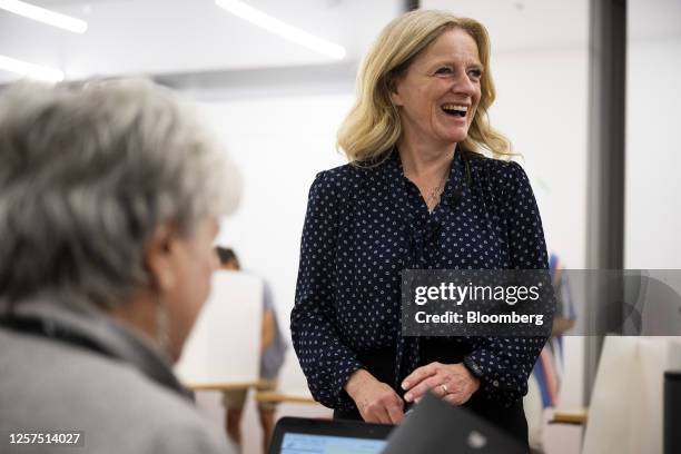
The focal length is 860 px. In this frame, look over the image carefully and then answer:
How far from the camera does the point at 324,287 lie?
6.38ft

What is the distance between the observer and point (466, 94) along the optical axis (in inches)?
77.9

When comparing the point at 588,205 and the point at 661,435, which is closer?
the point at 661,435

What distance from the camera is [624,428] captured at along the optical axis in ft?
10.4

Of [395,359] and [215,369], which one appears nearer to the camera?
[395,359]

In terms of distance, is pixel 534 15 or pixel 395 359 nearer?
pixel 395 359

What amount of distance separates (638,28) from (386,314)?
2.73m

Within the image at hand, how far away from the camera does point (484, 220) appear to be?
189 centimetres

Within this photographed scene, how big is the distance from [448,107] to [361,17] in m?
2.47

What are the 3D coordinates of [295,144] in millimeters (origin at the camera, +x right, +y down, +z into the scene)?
(-224, -413, 4301)

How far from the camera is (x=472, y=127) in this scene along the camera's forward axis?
6.83 feet

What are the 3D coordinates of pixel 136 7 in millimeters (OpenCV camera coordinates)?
(-1050, -1130, 4441)

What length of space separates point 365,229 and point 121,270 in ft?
3.75

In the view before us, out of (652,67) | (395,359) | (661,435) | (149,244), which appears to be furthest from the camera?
(652,67)

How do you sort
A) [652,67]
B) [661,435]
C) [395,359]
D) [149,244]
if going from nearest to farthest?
[149,244], [395,359], [661,435], [652,67]

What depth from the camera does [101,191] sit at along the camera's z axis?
792mm

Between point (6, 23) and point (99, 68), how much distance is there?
50cm

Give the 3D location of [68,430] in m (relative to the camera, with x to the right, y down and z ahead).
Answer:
(-0.23, 0.17, 0.73)

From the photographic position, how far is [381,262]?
6.15 feet

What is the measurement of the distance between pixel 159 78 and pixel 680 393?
308 cm

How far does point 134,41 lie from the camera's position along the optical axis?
4473 millimetres

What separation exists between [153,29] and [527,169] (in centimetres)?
203

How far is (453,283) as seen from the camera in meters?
1.93
